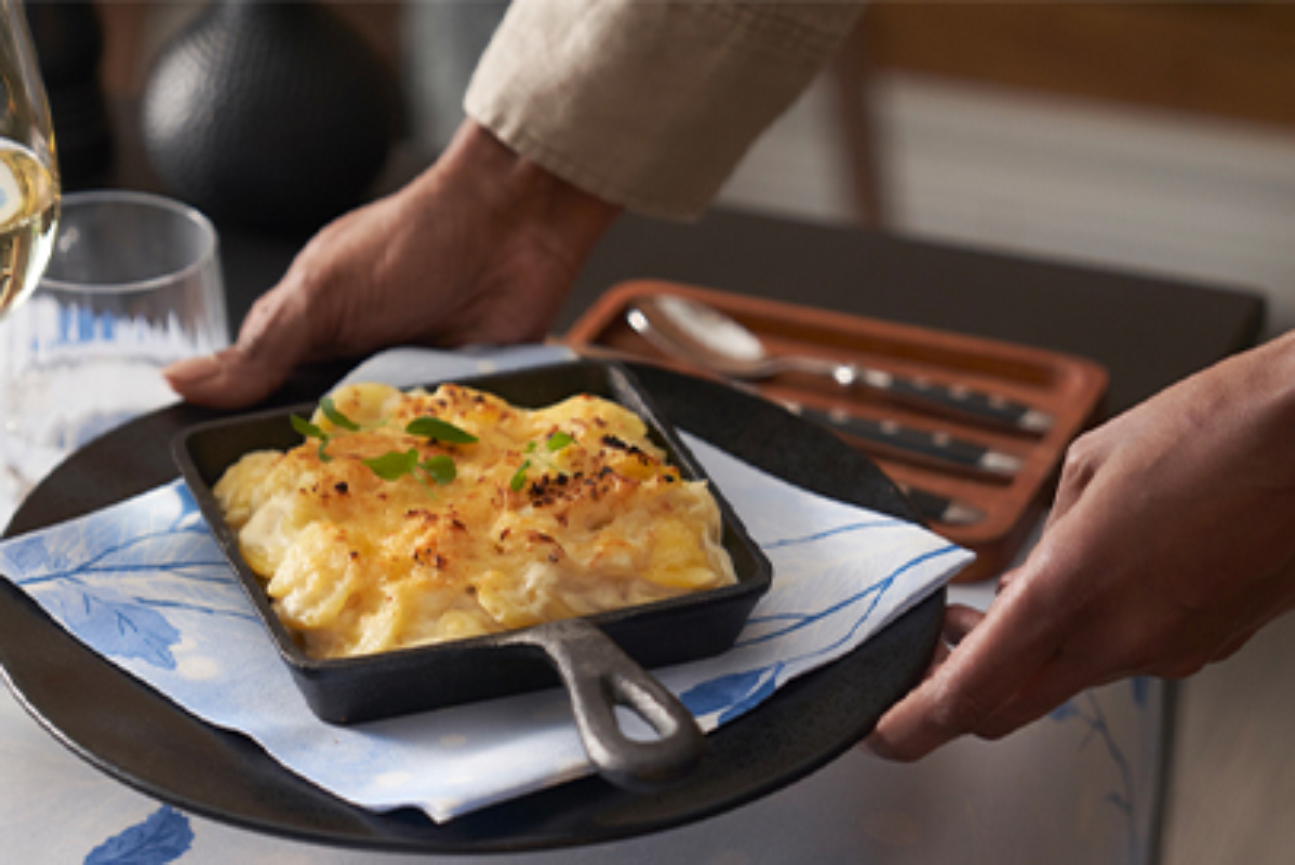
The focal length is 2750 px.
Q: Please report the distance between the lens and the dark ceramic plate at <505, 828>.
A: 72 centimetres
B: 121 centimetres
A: A
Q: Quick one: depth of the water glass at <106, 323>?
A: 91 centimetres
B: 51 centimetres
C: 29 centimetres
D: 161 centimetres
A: A
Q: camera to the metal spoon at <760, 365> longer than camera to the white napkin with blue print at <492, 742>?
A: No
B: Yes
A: B
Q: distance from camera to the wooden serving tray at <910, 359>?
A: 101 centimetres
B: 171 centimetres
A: A
